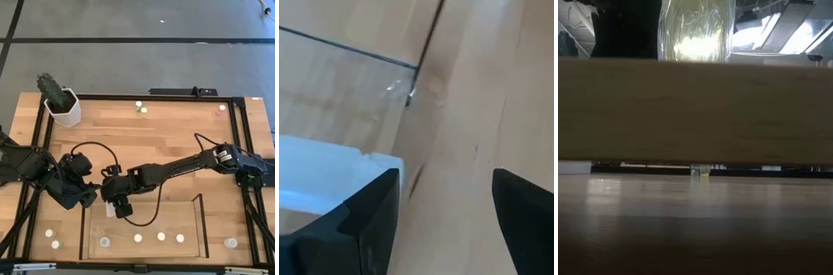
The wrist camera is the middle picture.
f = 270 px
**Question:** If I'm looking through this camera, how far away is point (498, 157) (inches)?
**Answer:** 8.2 inches

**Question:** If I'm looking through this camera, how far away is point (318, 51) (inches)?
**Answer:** 6.3 inches

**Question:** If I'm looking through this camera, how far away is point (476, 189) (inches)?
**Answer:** 7.9 inches

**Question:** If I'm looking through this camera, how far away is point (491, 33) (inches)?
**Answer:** 9.3 inches

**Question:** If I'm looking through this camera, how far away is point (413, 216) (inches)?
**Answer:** 7.4 inches

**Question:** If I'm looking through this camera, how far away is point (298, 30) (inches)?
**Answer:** 8.3 inches

